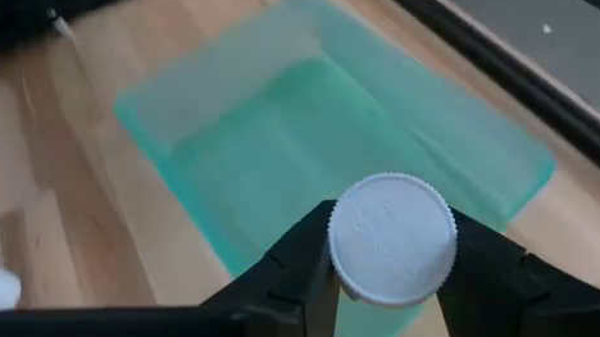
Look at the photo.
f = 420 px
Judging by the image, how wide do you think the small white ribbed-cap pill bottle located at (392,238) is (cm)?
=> It's about 2.7 centimeters across.
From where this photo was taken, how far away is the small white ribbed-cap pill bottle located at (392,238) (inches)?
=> About 3.4 inches from the camera.
